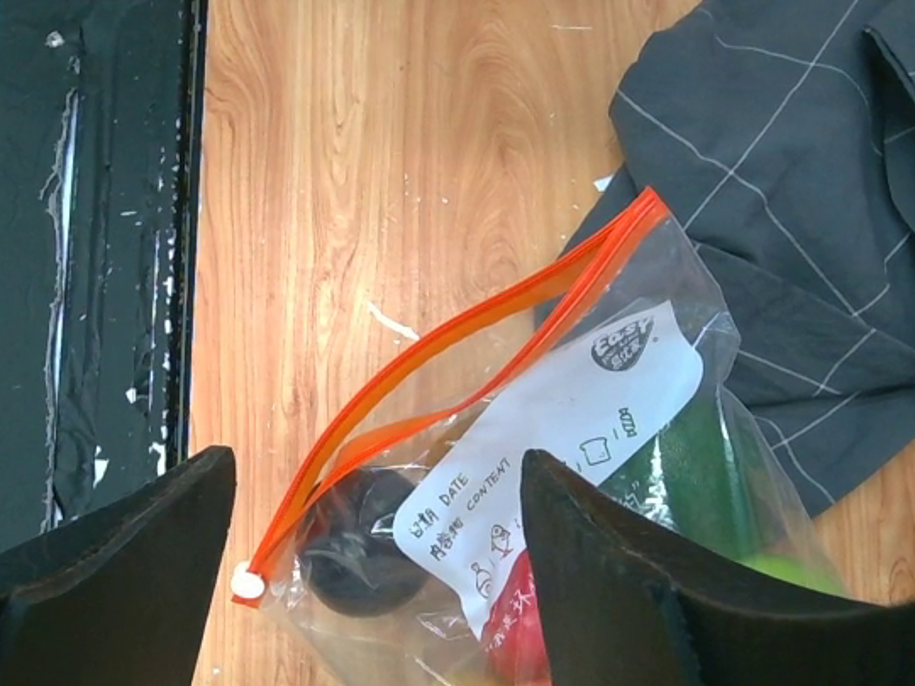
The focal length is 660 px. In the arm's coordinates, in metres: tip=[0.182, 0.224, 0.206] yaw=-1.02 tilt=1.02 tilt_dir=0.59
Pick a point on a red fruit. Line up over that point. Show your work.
Red fruit: at (512, 630)
Spot straight below the gripper: (400, 472)
Gap right in the image: about 0.041 m
Gap up in the image: about -0.054 m
Image right, in the arm's axes = (cos(yaw), sin(yaw)) = (cos(-1.02), sin(-1.02)) = (0.523, -0.852)
Image up, in the arm's axes = (-sin(yaw), cos(yaw)) = (0.852, 0.523)
Move = gap right * image right + gap up * image up = 0.041 * (0.523, -0.852) + (-0.054) * (0.852, 0.523) = (-0.025, -0.063) m
New position = tip + move = (0.182, 0.224) + (-0.025, -0.063) = (0.157, 0.161) m
Length of the move = sqrt((-0.025)^2 + (-0.063)^2) = 0.068 m
Already lined up (within 0.02 m)? 0.068 >= 0.02, so no
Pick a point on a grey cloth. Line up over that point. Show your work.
Grey cloth: at (783, 114)
Spot straight below the gripper: (400, 472)
Gap right in the image: about 0.177 m
Gap up in the image: about 0.168 m
Image right, in the arm's axes = (cos(yaw), sin(yaw)) = (cos(-1.02), sin(-1.02)) = (0.523, -0.852)
Image up, in the arm's axes = (-sin(yaw), cos(yaw)) = (0.852, 0.523)
Move = gap right * image right + gap up * image up = 0.177 * (0.523, -0.852) + 0.168 * (0.852, 0.523) = (0.236, -0.063) m
New position = tip + move = (0.182, 0.224) + (0.236, -0.063) = (0.418, 0.161) m
Length of the move = sqrt(0.236^2 + (-0.063)^2) = 0.244 m
Already lined up (within 0.02 m)? 0.244 >= 0.02, so no
